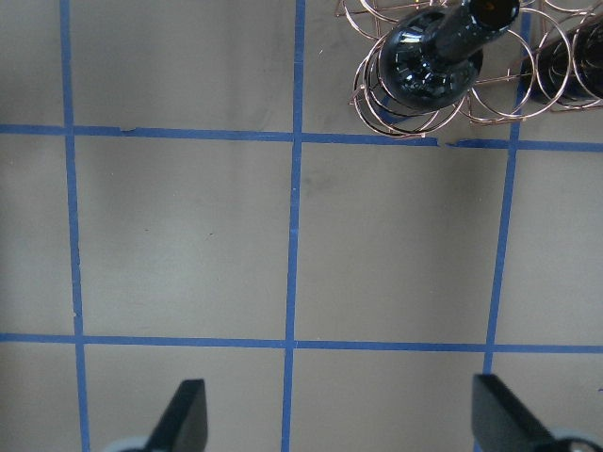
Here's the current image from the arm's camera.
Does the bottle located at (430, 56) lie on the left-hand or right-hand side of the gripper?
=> right
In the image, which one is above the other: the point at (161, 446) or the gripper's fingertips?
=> the gripper's fingertips
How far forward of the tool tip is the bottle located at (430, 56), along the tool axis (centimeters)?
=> approximately 13.7 centimeters
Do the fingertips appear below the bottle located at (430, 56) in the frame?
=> yes
